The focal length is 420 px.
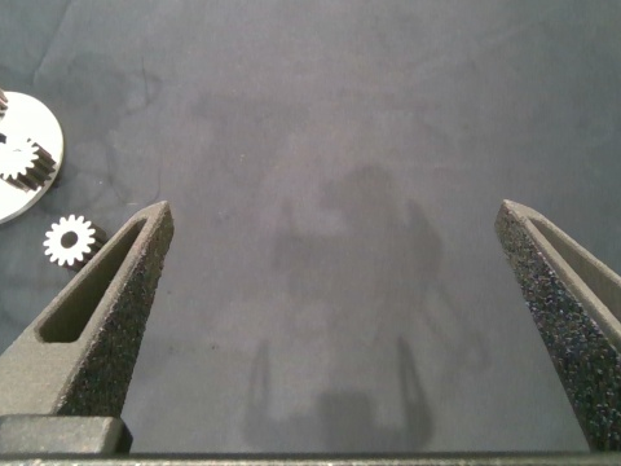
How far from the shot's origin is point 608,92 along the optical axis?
1.252ft

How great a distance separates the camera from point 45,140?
376 millimetres

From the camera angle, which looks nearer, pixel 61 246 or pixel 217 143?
pixel 61 246

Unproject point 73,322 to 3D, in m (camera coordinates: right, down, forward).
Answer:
(-0.048, 0.018, 0.084)

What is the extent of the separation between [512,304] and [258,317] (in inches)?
7.70

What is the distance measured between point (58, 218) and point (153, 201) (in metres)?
0.09

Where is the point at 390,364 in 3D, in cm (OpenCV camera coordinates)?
(5.9, 9.7, 31.3)

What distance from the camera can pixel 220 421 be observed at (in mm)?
303

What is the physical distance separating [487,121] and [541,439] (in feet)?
0.84

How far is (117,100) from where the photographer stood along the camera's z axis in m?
0.40

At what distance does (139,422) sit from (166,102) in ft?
0.91

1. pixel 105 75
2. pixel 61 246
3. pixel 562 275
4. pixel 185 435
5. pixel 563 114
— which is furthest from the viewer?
pixel 105 75

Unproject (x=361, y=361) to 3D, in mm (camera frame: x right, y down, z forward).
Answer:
(38, 96, 314)

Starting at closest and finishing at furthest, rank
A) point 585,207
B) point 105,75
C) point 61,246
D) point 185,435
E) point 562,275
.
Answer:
point 562,275 < point 185,435 < point 61,246 < point 585,207 < point 105,75

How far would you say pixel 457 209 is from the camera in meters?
0.35

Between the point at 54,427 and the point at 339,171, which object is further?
the point at 339,171

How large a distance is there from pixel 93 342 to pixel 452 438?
11.36 inches

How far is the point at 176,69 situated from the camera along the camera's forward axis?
0.41 meters

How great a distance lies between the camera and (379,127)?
0.38 meters

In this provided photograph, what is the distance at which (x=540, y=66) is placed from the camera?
1.290ft

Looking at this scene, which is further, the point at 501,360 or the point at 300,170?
the point at 300,170

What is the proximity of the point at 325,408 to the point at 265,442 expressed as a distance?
48 mm

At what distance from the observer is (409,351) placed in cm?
31.6
